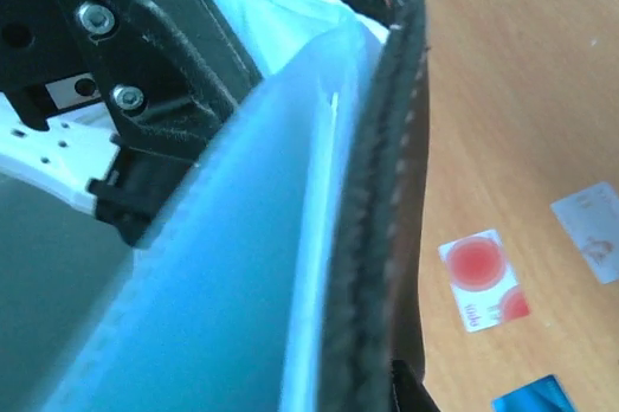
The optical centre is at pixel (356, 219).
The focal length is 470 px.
In inches, what is the displacement from the camera's optical center to the red circle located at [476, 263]? Use the axes x forward, y left, z up.
16.4, -4.2, -1.6
